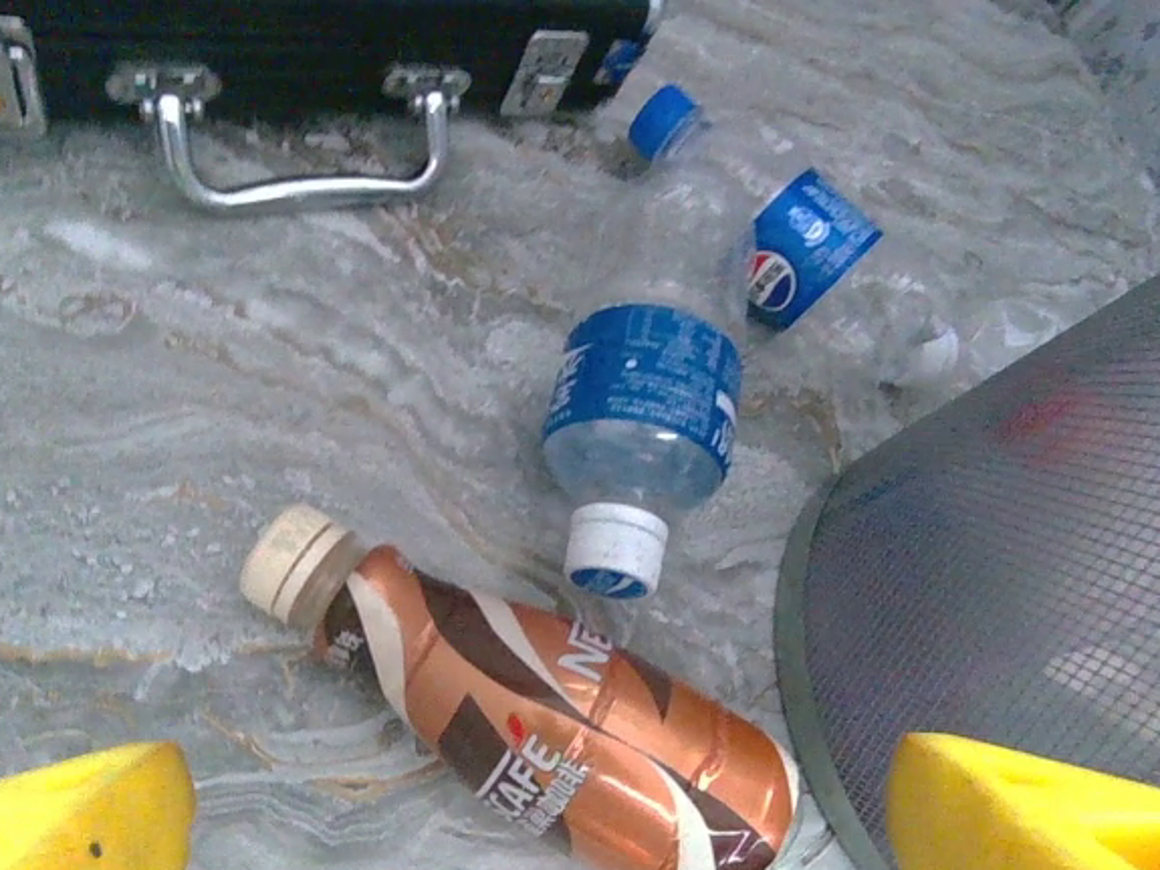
Q1. From this photo, how wide is the blue cap seen at (664, 122)? Tell me briefly.
A1. Somewhere near 30 mm.

Q2. farther from camera: the blue cap seen at (664, 122) or the cream cap seen at (293, 566)? Tell me briefly.
A2. Probably the blue cap.

